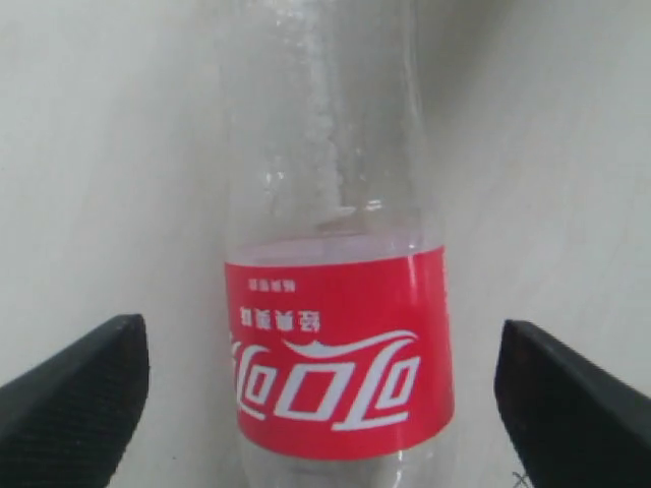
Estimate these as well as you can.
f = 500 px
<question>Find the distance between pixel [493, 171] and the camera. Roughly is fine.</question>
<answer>I'd estimate 18 cm.</answer>
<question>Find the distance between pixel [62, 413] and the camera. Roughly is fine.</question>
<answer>I'd estimate 8 cm.</answer>
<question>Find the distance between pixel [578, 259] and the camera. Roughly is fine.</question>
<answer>I'd estimate 18 cm.</answer>
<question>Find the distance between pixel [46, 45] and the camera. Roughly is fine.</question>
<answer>I'd estimate 18 cm.</answer>
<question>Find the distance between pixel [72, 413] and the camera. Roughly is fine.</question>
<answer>I'd estimate 9 cm.</answer>
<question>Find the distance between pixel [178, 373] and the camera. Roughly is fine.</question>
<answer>I'd estimate 18 cm.</answer>
